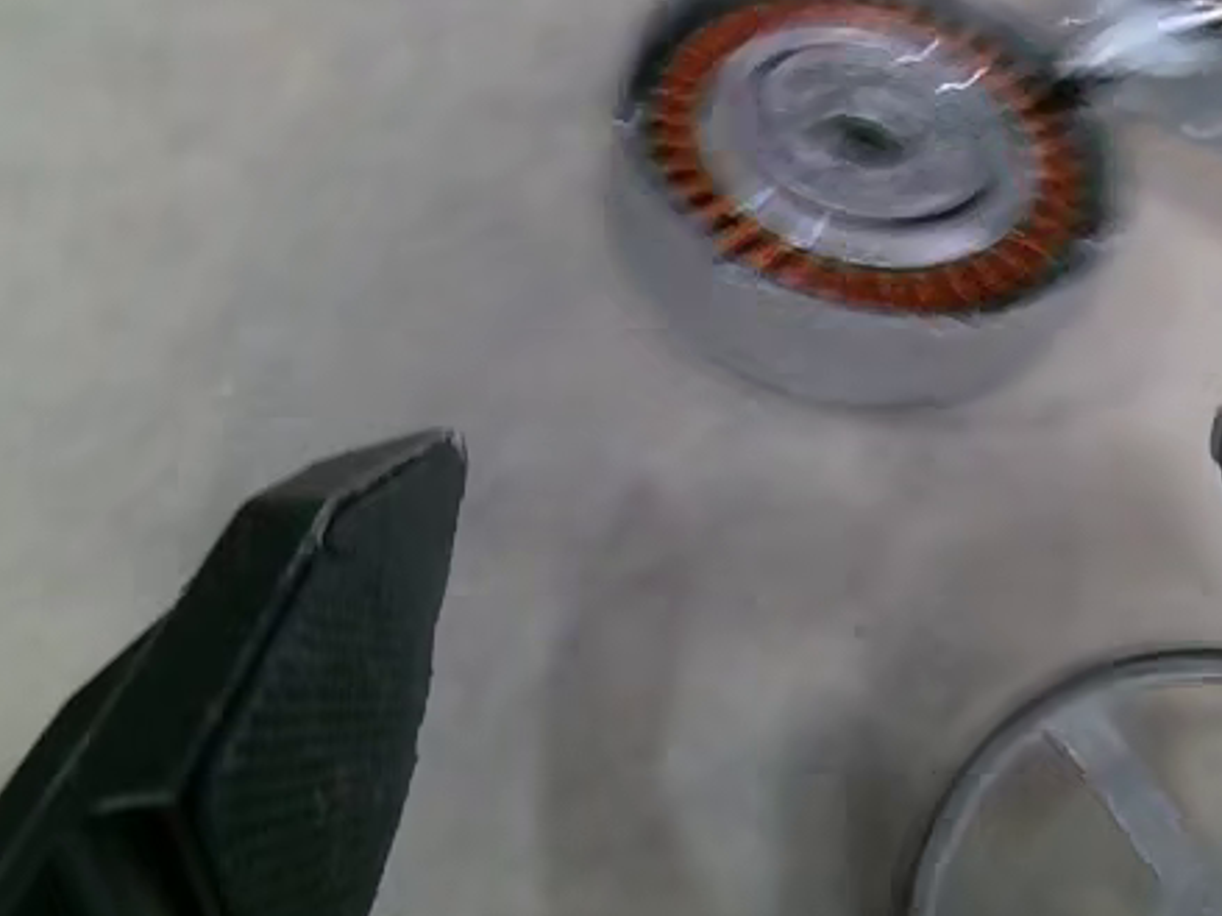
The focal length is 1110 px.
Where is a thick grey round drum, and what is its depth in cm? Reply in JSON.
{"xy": [858, 171], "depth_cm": 18.1}
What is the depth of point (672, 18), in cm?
19.6
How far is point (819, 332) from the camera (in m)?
0.172
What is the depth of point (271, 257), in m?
0.175
